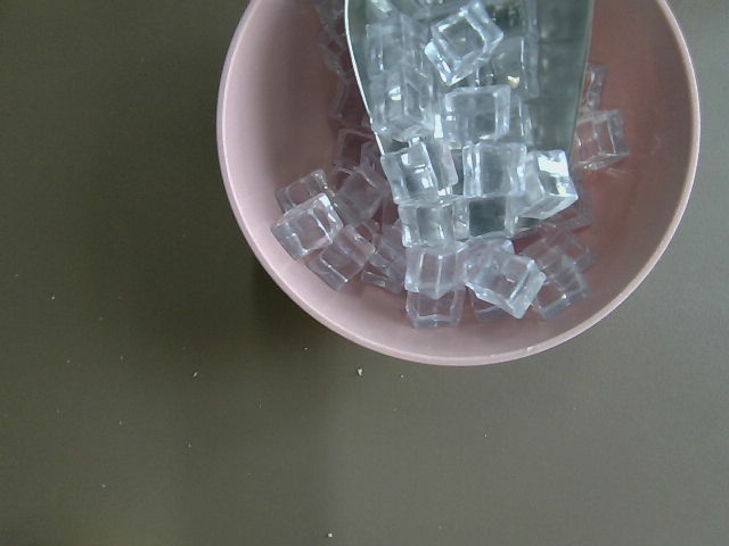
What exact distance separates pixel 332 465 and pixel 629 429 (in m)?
0.179

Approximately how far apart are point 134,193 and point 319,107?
0.411 feet

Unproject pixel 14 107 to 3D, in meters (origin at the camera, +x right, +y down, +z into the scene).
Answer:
(-0.214, -0.100, 0.318)

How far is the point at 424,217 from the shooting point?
0.231 metres

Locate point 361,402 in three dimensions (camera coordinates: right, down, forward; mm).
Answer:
(-3, 79, 316)

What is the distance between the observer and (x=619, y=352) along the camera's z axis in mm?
314

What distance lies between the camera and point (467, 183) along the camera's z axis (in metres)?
0.226

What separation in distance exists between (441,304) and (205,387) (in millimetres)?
156

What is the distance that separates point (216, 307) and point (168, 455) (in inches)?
3.71

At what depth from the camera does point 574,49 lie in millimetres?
218

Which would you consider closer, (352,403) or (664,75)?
(664,75)

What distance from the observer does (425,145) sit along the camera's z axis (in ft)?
0.742

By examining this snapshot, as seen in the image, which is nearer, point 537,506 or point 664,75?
point 664,75

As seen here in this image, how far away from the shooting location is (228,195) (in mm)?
217

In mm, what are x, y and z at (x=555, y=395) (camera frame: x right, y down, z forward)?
(113, 74, 315)

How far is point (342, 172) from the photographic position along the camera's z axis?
0.281 m

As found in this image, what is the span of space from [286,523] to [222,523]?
39 millimetres

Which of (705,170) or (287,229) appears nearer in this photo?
(287,229)

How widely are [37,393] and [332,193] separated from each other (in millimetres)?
221

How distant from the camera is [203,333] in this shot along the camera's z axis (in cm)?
31.7

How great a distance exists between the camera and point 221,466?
31.7 centimetres
